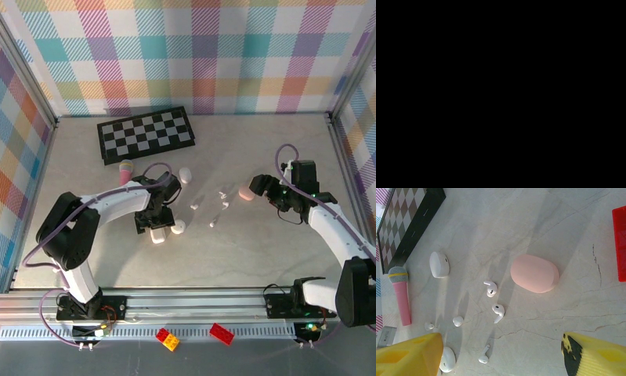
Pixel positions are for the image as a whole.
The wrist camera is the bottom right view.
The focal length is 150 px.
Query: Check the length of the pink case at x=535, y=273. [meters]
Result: 0.060 metres
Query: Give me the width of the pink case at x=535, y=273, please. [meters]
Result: 0.040 metres
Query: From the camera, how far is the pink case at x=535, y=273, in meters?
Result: 0.178 metres
